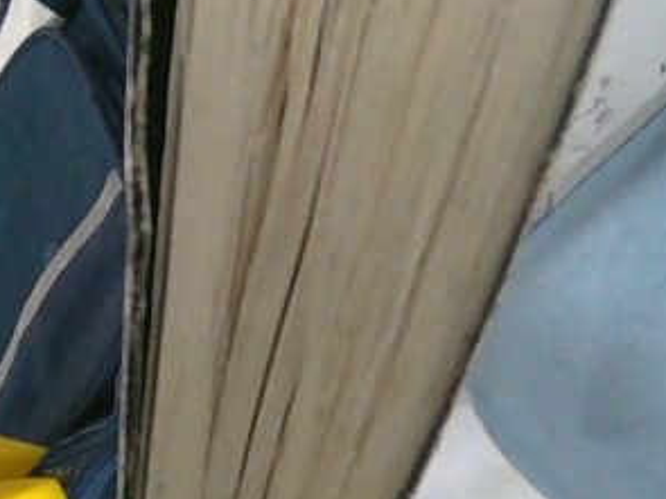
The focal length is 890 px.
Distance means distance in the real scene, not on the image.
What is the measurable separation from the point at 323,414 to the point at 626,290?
19.4 centimetres

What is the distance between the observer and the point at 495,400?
25.5 cm

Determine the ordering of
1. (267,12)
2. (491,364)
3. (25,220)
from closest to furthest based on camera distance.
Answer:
(267,12), (491,364), (25,220)

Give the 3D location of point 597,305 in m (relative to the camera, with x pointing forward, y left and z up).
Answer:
(0.235, -0.066, -0.015)

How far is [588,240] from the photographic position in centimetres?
23.6

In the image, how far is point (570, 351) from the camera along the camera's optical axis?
24.0 cm

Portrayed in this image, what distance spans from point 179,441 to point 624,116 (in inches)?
9.63

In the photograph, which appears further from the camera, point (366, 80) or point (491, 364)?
point (491, 364)

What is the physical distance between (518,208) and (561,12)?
1.0 centimetres

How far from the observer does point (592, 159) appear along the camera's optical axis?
27.5cm

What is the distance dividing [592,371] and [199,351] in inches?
7.98

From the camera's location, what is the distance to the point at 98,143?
0.324 meters

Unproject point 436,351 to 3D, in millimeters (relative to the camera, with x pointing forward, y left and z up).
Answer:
(51, -6, -6)

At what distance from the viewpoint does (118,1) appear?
0.339 metres

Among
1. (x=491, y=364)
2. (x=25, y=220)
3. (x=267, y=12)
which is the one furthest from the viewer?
(x=25, y=220)

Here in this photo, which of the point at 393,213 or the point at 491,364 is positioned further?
the point at 491,364

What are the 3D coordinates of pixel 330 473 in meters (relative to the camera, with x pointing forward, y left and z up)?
(0.052, 0.000, -0.013)

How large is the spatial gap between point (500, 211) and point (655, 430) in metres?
0.198

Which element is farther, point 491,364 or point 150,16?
point 491,364

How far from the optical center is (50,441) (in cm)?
32.4

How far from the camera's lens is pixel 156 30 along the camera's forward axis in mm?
46

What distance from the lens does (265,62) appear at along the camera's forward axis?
0.151 feet

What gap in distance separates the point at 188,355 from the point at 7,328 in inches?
12.95
